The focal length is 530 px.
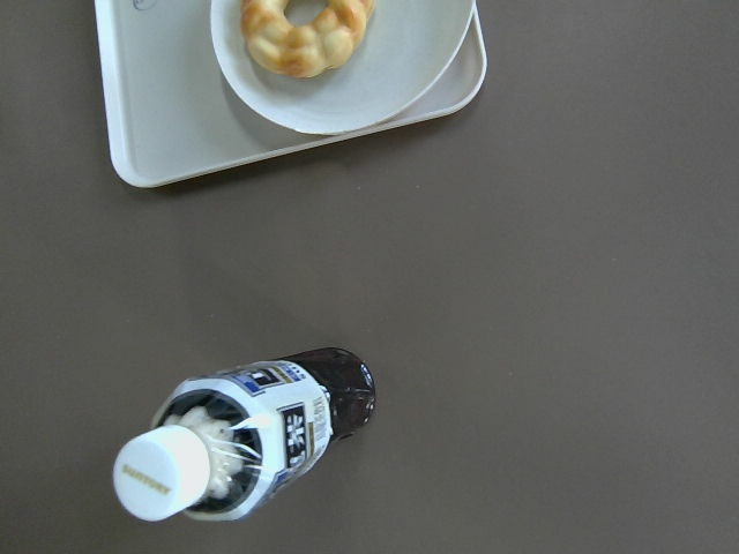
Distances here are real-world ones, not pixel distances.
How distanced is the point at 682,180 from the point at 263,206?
0.959ft

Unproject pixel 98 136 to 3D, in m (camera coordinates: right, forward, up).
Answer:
(-0.233, 0.457, 0.119)

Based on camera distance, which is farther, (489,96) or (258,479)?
(489,96)

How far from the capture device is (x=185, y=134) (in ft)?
1.422

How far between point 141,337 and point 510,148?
0.321 metres

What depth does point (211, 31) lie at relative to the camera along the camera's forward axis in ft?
1.320

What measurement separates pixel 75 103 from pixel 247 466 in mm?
398

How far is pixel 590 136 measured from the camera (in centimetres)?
35.8

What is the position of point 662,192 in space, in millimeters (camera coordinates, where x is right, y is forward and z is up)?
(188, 345, 54)

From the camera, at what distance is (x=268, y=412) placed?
0.224 meters

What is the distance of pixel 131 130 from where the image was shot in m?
0.447

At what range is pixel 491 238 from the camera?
369 millimetres

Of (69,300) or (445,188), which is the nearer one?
(445,188)

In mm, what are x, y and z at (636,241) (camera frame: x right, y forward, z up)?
(172, 346, 22)

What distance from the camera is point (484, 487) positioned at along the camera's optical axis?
0.359m

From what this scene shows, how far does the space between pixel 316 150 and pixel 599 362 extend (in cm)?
25.0

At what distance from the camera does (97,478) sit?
0.433 m

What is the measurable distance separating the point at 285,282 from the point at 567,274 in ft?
0.661

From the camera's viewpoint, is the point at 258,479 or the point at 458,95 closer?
the point at 258,479

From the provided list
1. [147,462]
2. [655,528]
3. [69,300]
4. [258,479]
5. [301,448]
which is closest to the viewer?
[147,462]

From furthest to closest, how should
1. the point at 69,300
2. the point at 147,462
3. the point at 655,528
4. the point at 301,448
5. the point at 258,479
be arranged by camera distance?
the point at 69,300
the point at 655,528
the point at 301,448
the point at 258,479
the point at 147,462

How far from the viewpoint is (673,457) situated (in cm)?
33.2

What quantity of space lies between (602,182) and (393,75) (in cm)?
16.4
